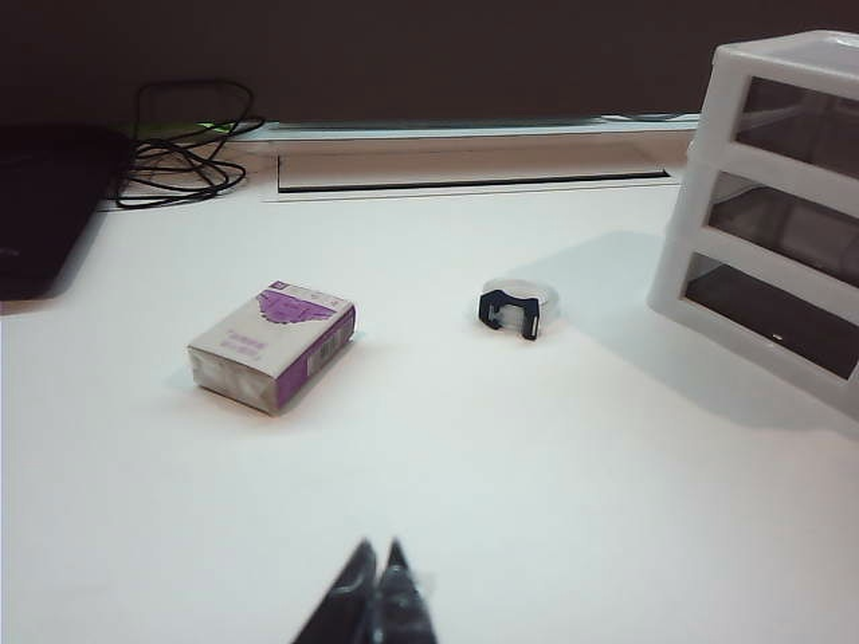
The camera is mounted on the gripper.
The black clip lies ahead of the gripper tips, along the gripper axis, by 27.3 cm.
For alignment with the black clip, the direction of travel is right.
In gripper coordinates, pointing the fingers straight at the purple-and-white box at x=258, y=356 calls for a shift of 8.3 cm left and 8.1 cm down.
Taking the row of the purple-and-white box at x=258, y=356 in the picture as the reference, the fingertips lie below it.
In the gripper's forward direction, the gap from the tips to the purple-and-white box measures 19.1 cm.
